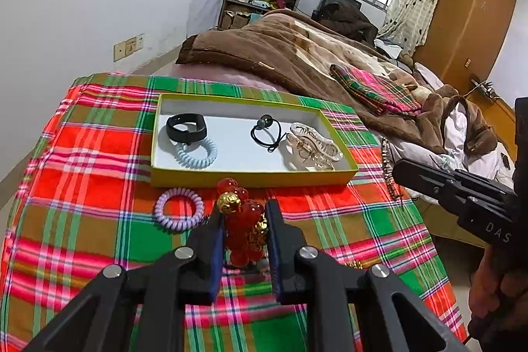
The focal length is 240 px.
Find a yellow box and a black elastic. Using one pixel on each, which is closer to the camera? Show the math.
Yellow box: at (229, 117), depth ≈ 38.4 cm
Black elastic: at (180, 136), depth ≈ 29.2 cm
Depths: 29.2 < 38.4
Closer to the camera: black elastic
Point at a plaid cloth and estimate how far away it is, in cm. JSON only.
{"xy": [81, 211], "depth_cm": 20.0}
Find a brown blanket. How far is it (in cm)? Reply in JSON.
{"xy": [270, 49], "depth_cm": 64.3}
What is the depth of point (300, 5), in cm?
223.5
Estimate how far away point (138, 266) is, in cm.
18.3
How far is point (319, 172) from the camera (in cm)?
28.9
